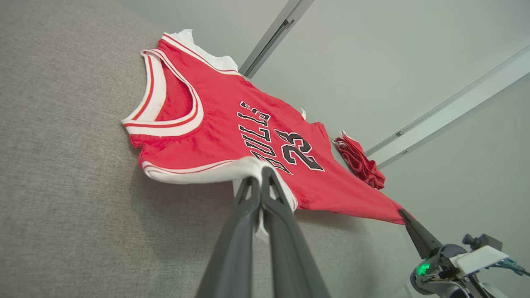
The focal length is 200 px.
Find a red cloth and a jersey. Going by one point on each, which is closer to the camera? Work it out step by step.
Red cloth: pixel (363, 166), depth ~ 54.2 cm
Jersey: pixel (212, 129), depth ~ 26.3 cm
Comparison: 26.3 < 54.2
Closer to the camera: jersey
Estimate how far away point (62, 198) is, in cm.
14.0
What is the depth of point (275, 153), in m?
0.322
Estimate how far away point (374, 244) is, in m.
0.419
